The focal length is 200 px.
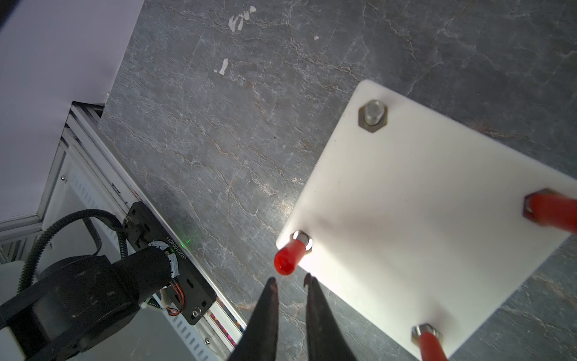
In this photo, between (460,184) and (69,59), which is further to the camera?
(69,59)

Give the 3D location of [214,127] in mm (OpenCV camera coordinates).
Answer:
(-100, -60, 269)

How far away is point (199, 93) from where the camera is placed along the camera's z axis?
10.67 inches

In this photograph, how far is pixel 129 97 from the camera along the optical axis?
0.32 metres

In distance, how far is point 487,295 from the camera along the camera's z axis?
0.315ft

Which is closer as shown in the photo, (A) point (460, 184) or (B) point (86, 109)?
(A) point (460, 184)

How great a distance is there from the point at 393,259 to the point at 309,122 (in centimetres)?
15.5

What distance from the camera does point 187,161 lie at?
291 mm

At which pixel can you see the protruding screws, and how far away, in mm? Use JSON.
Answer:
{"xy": [372, 115], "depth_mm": 101}

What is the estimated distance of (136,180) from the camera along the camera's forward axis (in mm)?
333

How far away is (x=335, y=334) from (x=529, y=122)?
0.22m

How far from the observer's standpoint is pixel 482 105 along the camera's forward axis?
0.568 feet

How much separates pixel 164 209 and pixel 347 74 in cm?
31.6

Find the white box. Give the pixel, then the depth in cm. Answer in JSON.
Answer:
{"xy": [421, 219], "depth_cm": 10.1}

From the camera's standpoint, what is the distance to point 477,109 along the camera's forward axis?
0.572ft

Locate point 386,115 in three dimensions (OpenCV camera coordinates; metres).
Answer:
(0.049, -0.028, 0.102)

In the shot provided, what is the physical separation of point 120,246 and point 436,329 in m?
0.43

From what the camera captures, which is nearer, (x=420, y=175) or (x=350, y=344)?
(x=420, y=175)

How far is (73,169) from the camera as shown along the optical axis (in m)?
0.38
